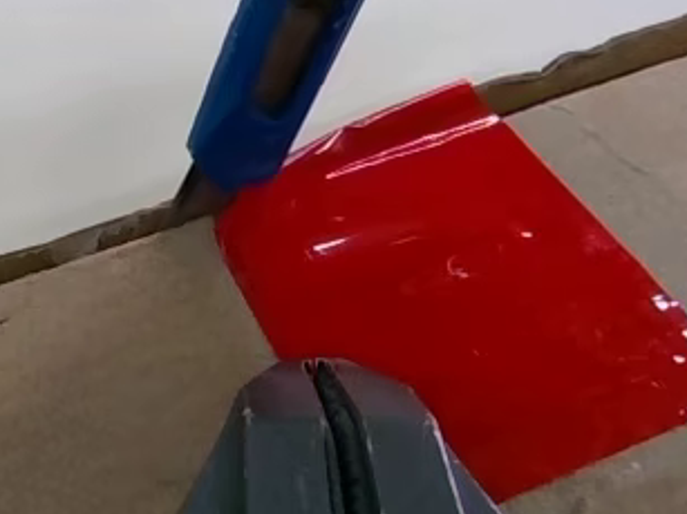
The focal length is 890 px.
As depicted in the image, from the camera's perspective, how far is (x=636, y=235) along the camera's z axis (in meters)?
0.122

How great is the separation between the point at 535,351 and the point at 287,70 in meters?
0.048

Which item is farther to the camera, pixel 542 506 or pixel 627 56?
pixel 627 56

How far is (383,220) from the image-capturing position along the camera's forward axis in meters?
0.124

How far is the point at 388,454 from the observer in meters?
0.072

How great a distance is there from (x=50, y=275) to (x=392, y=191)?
0.050 m

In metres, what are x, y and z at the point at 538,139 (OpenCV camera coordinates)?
(0.028, -0.017, 0.135)

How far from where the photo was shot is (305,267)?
11.8 centimetres

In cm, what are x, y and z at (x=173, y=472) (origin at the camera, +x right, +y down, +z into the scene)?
(-1.9, 2.4, 9.6)

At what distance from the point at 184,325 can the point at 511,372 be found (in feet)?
0.136

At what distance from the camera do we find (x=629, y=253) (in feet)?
0.394

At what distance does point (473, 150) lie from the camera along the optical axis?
0.438ft

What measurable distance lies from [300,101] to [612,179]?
0.149 ft

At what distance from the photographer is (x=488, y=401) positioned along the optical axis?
0.105 metres

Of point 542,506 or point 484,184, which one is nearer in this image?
point 542,506

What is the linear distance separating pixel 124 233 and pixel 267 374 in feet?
0.152

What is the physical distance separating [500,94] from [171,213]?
5.6 centimetres

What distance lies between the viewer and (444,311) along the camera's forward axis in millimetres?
114

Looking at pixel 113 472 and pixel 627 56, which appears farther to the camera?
pixel 627 56

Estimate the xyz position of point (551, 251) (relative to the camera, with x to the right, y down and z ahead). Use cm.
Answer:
(2.7, -0.1, 12.0)

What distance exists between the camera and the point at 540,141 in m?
0.135
